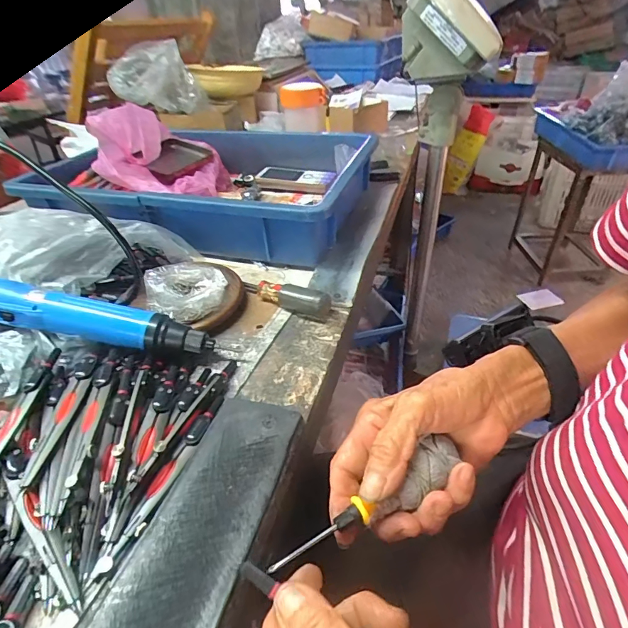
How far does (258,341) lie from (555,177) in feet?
6.26

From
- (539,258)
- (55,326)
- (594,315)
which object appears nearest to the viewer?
(594,315)

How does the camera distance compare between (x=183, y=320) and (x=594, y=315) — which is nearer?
(x=594, y=315)

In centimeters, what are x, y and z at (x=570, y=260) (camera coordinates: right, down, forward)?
(100.8, -21.1, 161.6)

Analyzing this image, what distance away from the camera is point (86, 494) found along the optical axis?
0.790 feet

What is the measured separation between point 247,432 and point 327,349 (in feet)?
0.37

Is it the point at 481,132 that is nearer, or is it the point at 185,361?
the point at 185,361

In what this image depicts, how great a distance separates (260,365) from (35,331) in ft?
0.60

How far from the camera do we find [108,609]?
19.5cm

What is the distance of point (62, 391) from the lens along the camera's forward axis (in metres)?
0.29

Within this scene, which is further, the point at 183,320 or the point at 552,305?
the point at 552,305

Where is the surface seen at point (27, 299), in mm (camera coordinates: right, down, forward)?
(-232, -12, 332)

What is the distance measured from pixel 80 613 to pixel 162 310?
0.772ft

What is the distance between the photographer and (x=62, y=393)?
0.29 meters

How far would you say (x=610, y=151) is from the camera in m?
1.11

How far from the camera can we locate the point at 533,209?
2085 mm

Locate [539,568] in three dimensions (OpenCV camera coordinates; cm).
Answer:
(12.9, 14.5, 23.4)

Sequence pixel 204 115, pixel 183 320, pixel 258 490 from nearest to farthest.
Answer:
1. pixel 258 490
2. pixel 183 320
3. pixel 204 115

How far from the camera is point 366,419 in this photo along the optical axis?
10.14 inches

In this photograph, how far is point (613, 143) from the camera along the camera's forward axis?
1.09m

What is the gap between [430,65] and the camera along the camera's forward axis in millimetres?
646

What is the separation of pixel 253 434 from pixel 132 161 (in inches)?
16.93

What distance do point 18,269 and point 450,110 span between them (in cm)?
71.2
